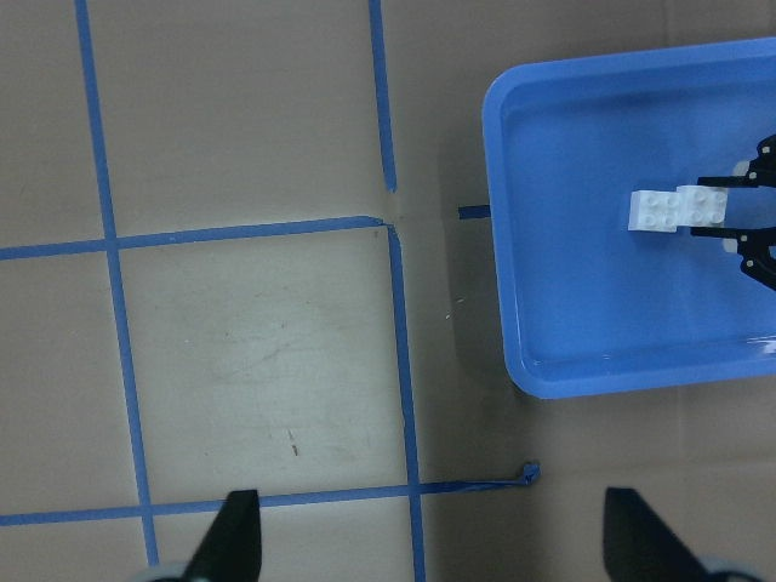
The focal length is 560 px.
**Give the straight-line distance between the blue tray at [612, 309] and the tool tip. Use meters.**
0.371

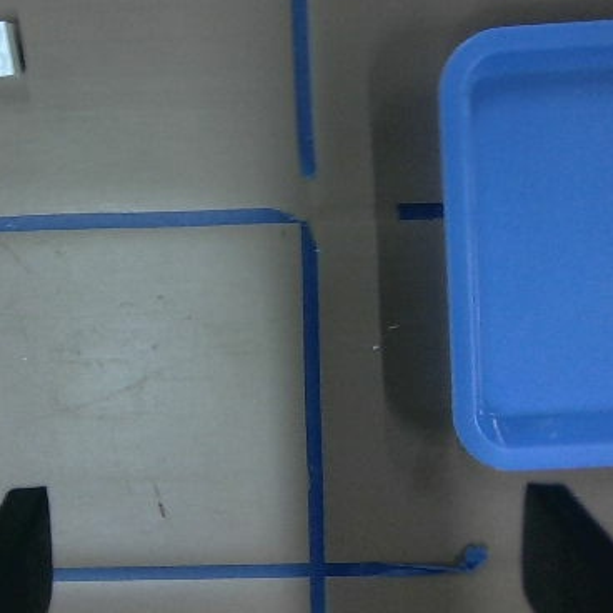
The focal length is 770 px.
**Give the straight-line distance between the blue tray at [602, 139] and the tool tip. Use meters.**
0.395

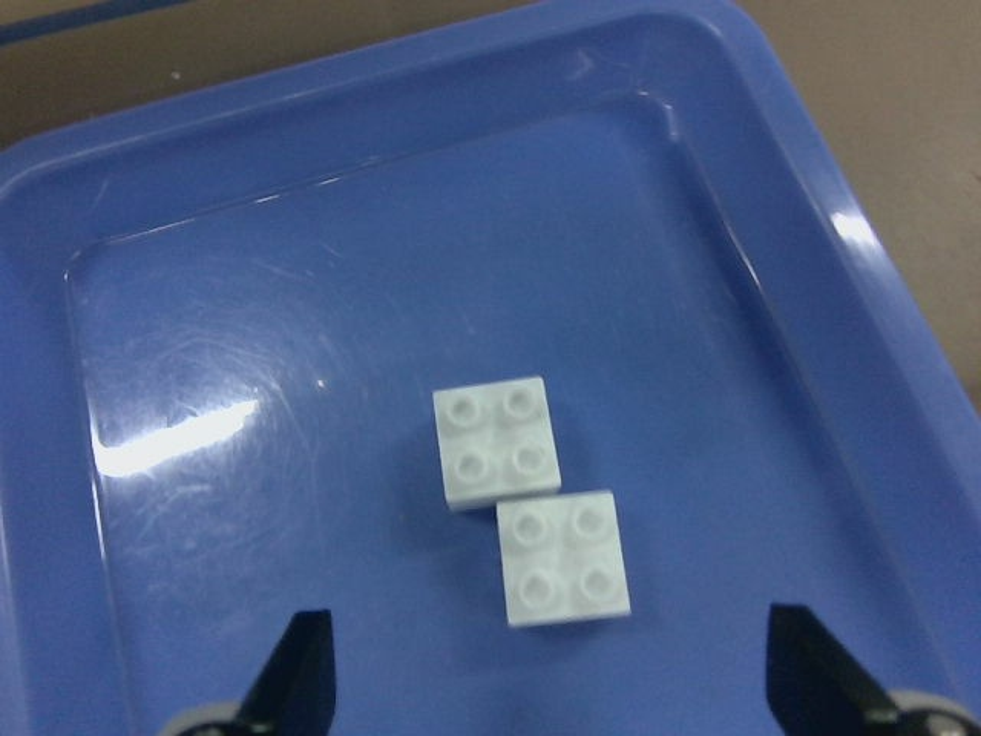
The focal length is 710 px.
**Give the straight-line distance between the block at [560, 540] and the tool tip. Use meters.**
0.033

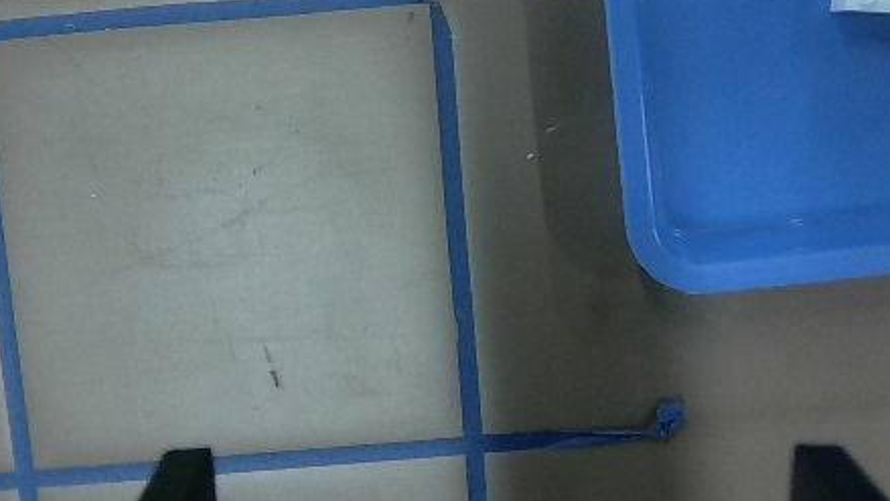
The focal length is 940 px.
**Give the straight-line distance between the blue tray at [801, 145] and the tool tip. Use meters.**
0.370

